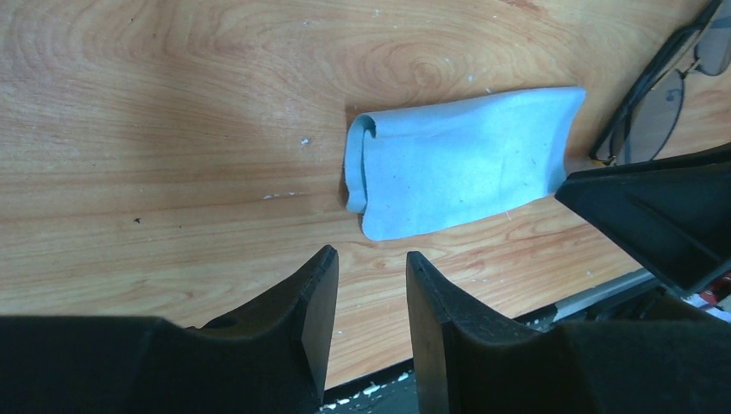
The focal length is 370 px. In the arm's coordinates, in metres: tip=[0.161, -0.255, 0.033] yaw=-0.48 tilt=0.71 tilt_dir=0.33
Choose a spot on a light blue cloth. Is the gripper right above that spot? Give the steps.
Light blue cloth: at (450, 163)
Spot straight below the gripper: (342, 232)
Gap right in the image: about 0.058 m
Gap up in the image: about 0.027 m
Image right, in the arm's axes = (cos(yaw), sin(yaw)) = (cos(-0.48), sin(-0.48)) = (0.887, -0.462)
Image up, in the arm's axes = (-sin(yaw), cos(yaw)) = (0.462, 0.887)
Move = gap right * image right + gap up * image up = 0.058 * (0.887, -0.462) + 0.027 * (0.462, 0.887) = (0.064, -0.003) m
New position = tip + move = (0.161, -0.255) + (0.064, -0.003) = (0.225, -0.258) m
Length of the move = sqrt(0.064^2 + (-0.003)^2) = 0.064 m
Lined up (within 0.02 m)? 0.064 >= 0.02, so no
